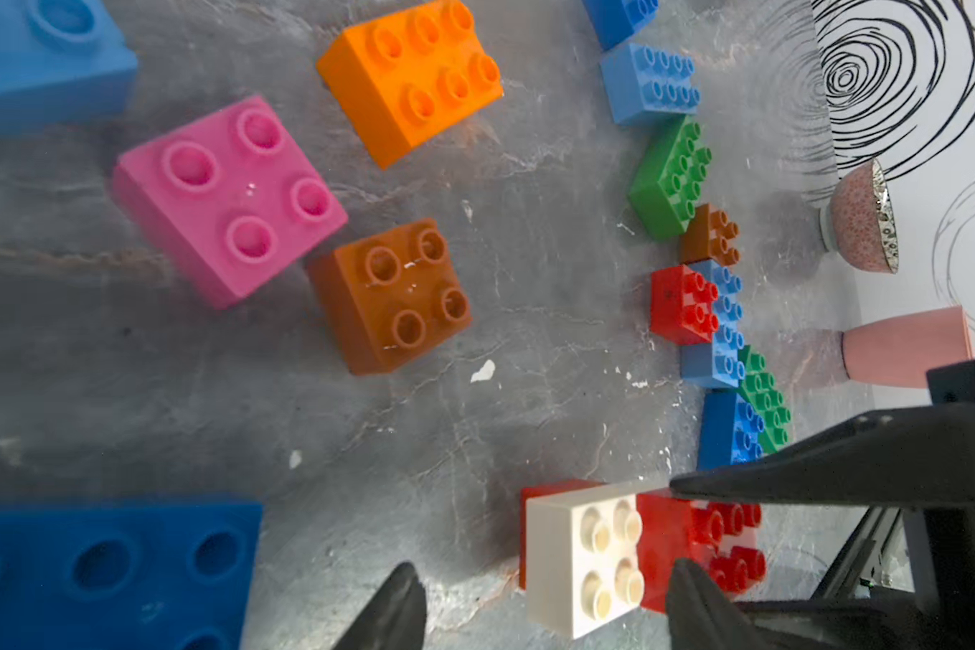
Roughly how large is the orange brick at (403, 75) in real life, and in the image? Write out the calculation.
Real span ≈ 5.0 cm
Opposite edges: (345, 111), (475, 31)
Span in pixels = √((475 - 345)² + (111 - 31)²) = 153 px
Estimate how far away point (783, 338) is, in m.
0.400
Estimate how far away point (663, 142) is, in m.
0.266
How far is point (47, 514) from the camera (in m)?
0.076
